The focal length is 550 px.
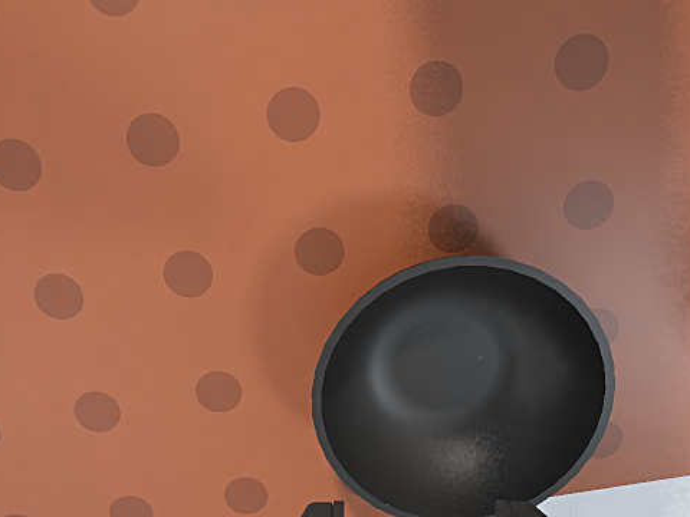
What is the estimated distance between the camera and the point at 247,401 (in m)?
0.204

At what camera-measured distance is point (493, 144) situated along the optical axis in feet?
0.592

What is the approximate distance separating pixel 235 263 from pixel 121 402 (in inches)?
2.75

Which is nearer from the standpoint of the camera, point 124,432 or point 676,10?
point 676,10

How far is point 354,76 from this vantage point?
173 mm

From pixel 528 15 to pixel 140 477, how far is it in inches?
8.43

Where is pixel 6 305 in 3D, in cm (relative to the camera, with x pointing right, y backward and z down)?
(-11.9, -19.1, 1.6)

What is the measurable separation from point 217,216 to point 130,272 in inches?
1.46

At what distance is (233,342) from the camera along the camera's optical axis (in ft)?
0.647

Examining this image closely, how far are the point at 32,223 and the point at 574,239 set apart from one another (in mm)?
184

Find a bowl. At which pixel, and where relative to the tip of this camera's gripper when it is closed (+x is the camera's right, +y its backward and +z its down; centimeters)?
[463, 388], offset (2.8, -8.8, -0.5)

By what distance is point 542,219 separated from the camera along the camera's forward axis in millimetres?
188

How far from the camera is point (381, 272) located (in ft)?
0.628

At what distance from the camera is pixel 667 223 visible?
189mm

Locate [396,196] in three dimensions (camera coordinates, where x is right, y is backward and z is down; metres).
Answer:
(0.017, -0.184, -0.021)

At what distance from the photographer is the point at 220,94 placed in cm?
17.4
